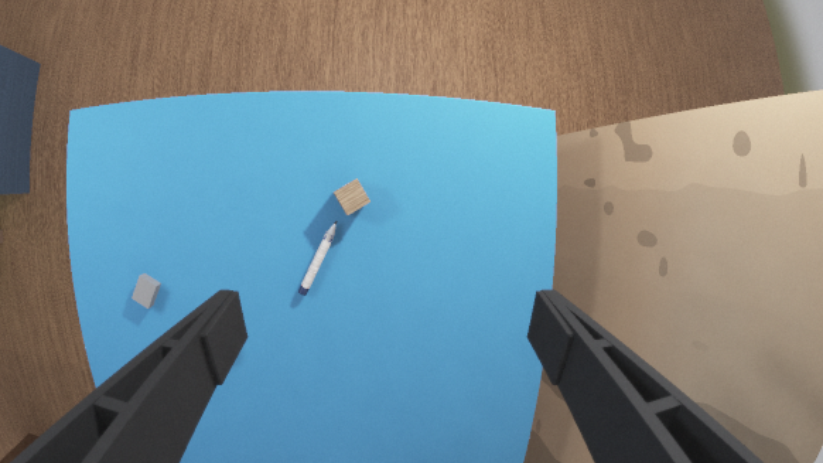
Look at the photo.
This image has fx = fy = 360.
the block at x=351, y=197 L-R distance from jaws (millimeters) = left: 40
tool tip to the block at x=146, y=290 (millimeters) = 399
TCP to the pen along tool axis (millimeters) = 287
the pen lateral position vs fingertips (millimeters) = left: 81
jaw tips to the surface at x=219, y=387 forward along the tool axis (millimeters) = 232
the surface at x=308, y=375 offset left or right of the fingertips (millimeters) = left: 102
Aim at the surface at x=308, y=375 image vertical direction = down
